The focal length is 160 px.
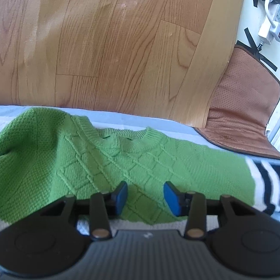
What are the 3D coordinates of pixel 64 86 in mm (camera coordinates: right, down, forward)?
(-146, -104, 272)

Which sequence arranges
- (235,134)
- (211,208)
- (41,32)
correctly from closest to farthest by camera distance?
(211,208) → (41,32) → (235,134)

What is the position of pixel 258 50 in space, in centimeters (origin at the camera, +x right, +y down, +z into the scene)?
(31.9, -25.4, 29.8)

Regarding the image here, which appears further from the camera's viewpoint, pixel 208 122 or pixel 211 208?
pixel 208 122

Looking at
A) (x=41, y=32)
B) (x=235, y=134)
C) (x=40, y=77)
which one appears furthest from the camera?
(x=235, y=134)

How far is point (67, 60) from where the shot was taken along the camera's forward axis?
245mm

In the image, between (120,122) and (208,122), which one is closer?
(120,122)

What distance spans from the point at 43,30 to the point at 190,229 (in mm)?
334

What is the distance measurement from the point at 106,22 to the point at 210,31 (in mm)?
201

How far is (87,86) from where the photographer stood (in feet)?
0.94

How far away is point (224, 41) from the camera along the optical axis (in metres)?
0.26

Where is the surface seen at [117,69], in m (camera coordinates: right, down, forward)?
(-0.043, -0.133, 0.280)

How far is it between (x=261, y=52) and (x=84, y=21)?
0.45 meters

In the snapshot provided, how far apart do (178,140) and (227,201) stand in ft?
0.58

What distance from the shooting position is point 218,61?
28.8 centimetres

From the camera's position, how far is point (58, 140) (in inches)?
6.29

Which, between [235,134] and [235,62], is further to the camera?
[235,134]

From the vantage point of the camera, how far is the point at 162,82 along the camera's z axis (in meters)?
0.31

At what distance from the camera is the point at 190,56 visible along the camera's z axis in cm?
28.1

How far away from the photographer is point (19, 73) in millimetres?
225

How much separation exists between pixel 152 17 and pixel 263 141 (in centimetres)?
47.5

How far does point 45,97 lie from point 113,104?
5.71 inches

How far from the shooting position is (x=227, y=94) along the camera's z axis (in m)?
0.35
